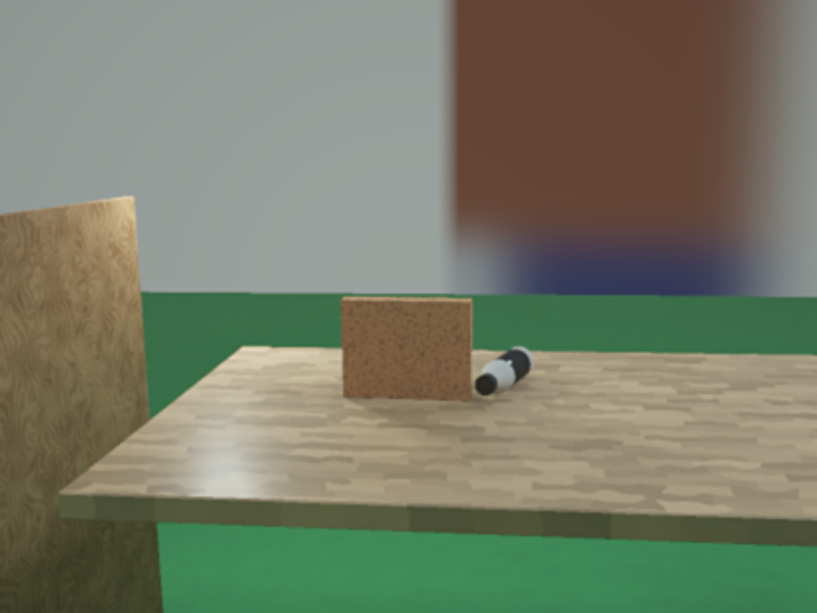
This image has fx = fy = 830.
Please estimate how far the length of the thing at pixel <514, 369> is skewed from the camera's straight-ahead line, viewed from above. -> 27 deg
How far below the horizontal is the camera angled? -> 11 deg
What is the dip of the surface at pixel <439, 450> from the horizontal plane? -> 0 deg
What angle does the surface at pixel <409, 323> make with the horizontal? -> 90 deg
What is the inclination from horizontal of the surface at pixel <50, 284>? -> 90 deg
